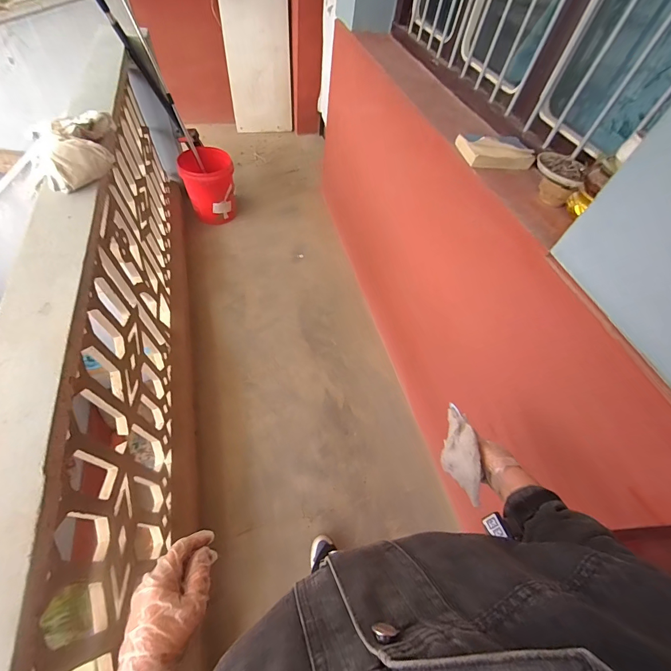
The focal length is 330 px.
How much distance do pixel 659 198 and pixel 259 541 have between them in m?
1.538

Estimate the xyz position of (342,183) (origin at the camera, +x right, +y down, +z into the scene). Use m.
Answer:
(0.048, -1.012, 2.165)

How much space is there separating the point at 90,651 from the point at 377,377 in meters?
1.353

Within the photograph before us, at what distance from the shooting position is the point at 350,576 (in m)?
0.263

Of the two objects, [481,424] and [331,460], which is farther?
[331,460]

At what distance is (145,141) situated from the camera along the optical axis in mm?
2009

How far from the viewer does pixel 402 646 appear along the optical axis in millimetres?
193

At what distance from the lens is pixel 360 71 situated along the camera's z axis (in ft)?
5.876

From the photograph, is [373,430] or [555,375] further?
[373,430]

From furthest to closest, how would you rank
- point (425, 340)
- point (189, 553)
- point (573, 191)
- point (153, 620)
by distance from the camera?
point (425, 340), point (573, 191), point (189, 553), point (153, 620)

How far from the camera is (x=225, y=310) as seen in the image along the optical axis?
200.6 cm

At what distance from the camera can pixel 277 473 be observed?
1.456 meters

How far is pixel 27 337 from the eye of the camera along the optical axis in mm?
636

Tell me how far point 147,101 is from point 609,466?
294.2 centimetres

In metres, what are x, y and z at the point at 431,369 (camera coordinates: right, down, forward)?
(0.420, 0.149, 1.424)

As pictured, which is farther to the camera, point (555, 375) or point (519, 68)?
point (519, 68)

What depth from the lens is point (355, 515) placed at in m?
1.396

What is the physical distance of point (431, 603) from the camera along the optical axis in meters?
0.232

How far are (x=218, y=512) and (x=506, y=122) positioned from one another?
6.288 feet

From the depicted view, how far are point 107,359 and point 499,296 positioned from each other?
1.198 metres

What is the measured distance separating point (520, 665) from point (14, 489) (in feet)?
2.211

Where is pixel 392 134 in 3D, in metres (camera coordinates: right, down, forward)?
(0.277, -0.975, 1.581)

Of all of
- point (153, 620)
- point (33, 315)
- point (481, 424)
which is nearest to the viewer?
point (153, 620)
